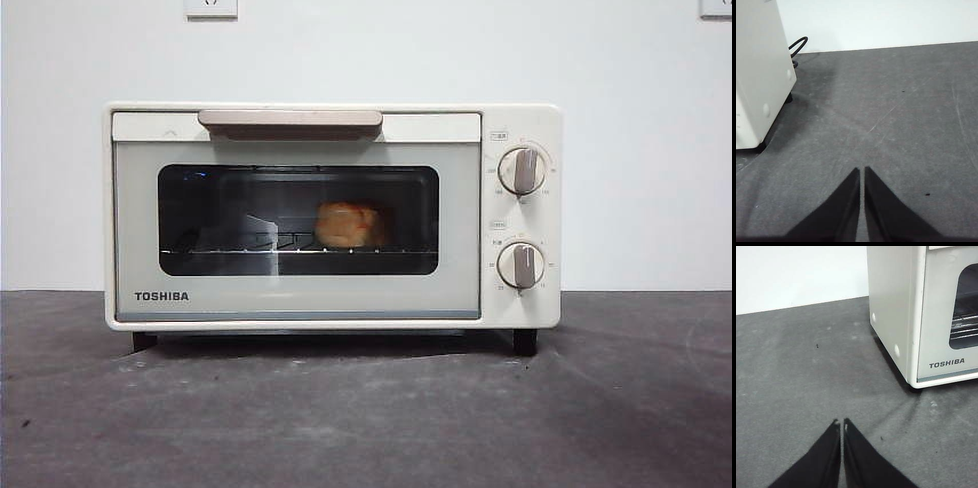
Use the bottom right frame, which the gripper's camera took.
Along the approach direction, how far is the oven at (908, 313) past the fingertips? No need to be exact.
5 inches

In the wrist camera image, what side-to-side and up-down translation aligns the tool tip with the oven at (908, 313)? No need to be exact.
Right 3 inches / up 2 inches

